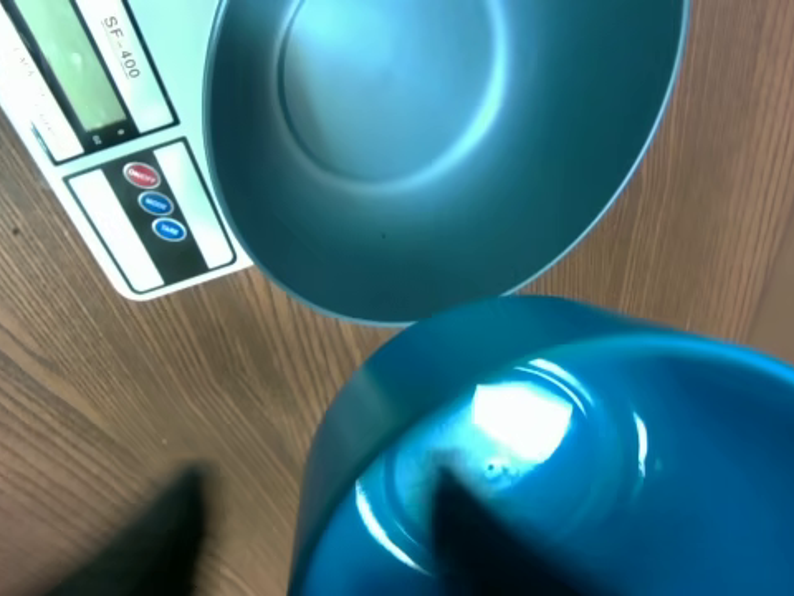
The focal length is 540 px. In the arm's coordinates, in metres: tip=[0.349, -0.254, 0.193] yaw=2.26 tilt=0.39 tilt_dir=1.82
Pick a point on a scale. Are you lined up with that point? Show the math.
Scale: pixel (88, 65)
Where the gripper would land: (180, 149)
Offset right in the image: about -0.029 m
Offset up in the image: about 0.036 m
Image right, in the arm's axes = (cos(yaw), sin(yaw)) = (cos(2.26), sin(2.26)) = (-0.636, 0.772)
Image up, in the arm's axes = (-sin(yaw), cos(yaw)) = (-0.772, -0.636)
Move = offset right * image right + offset up * image up = -0.029 * (-0.636, 0.772) + 0.036 * (-0.772, -0.636) = (-0.009, -0.045) m
New position = tip + move = (0.349, -0.254) + (-0.009, -0.045) = (0.340, -0.299) m
Distance to move = sqrt((-0.009)^2 + (-0.045)^2) = 0.046 m
Lined up (within 0.02 m)? 0.046 >= 0.02, so no
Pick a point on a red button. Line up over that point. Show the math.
Red button: pixel (139, 173)
Where the gripper would land: (180, 149)
Offset right in the image: about -0.018 m
Offset up in the image: about -0.010 m
Image right, in the arm's axes = (cos(yaw), sin(yaw)) = (cos(2.26), sin(2.26)) = (-0.636, 0.772)
Image up, in the arm's axes = (-sin(yaw), cos(yaw)) = (-0.772, -0.636)
Move = offset right * image right + offset up * image up = -0.018 * (-0.636, 0.772) + (-0.010) * (-0.772, -0.636) = (0.019, -0.008) m
New position = tip + move = (0.349, -0.254) + (0.019, -0.008) = (0.368, -0.262) m
Distance to move = sqrt(0.019^2 + (-0.008)^2) = 0.021 m
Lined up before the move (within 0.02 m)? 0.021 >= 0.02, so no
